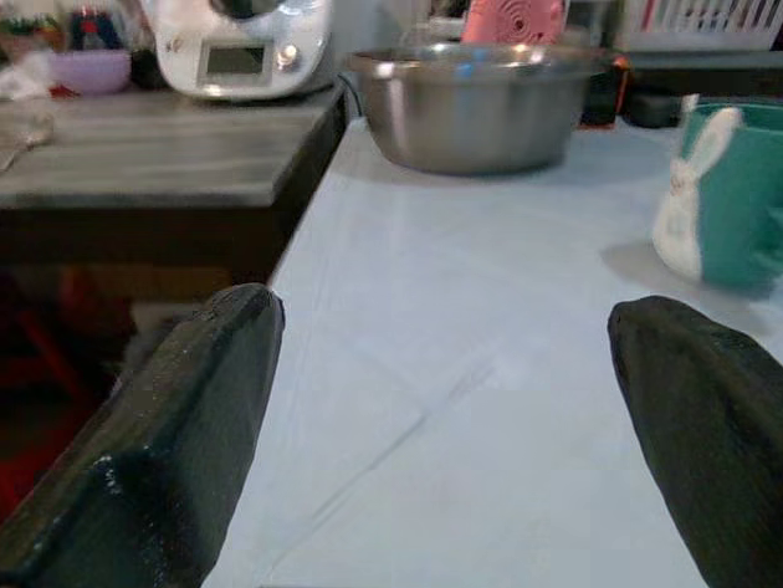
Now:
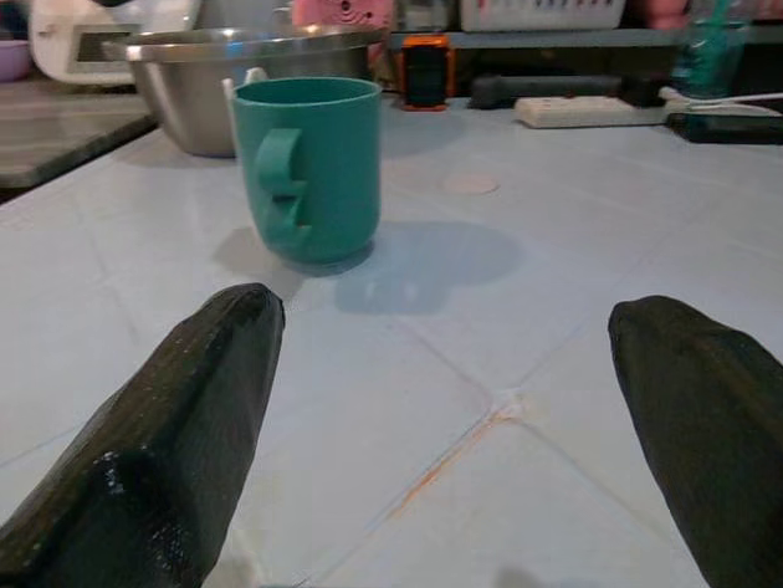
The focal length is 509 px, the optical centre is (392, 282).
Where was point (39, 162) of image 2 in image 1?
[274, 179]
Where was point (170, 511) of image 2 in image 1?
on the gripper
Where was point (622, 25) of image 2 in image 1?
[775, 47]
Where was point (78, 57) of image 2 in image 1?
[208, 71]
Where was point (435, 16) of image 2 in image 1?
[591, 36]
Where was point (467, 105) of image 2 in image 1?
[630, 122]
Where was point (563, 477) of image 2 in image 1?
out of view
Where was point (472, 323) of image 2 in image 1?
out of view
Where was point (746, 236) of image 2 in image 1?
out of view
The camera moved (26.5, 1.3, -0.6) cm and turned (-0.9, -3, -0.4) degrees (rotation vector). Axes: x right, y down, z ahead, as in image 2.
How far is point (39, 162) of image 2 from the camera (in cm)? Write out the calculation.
Match in image 1: (274, 179)
Lens distortion: small
With the camera's turn undone = (274, 179) rotated by (0.9, 3, 0.4) degrees = (302, 171)
Shift in x = 302 - 39 = 263 px
Pixels from centre = 302 - 392 = -90 px
Depth = (focal length × move right - pixels from centre × move ahead) / shift = (509 × 26.5 - (-90) × (-0.6)) / 263 = (13488.5 - 54) / 263 = 13434.5 / 263 = 51.1 cm
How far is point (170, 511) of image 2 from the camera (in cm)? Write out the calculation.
Match in image 1: it moves with the camera, so can't triangulate
Depth ≈ 6.0 cm
